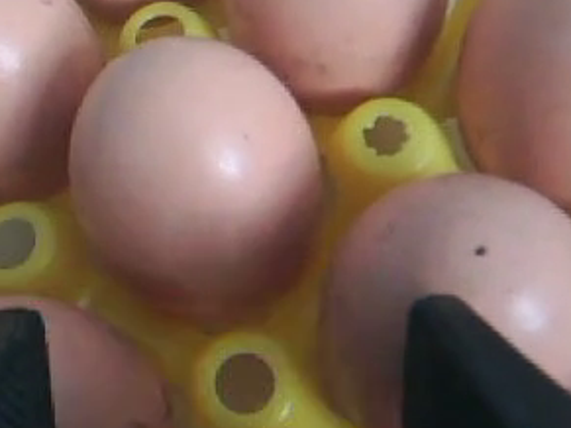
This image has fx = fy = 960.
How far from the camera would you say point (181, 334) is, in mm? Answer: 160
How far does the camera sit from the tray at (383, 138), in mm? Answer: 165
